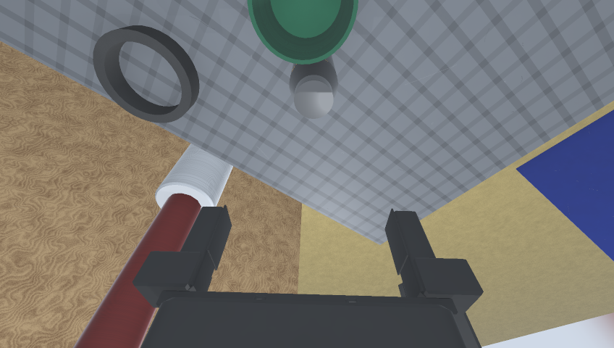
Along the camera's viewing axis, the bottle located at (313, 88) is eighteen centimetres out.
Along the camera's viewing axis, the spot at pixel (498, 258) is two hundred ten centimetres out.
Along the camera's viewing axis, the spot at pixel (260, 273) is sixty-one centimetres out.
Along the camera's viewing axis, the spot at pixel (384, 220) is forty-two centimetres out.
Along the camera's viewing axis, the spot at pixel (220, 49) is twenty-six centimetres out.
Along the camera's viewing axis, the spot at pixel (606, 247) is one hundred four centimetres out.
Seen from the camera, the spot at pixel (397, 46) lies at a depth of twenty-five centimetres.
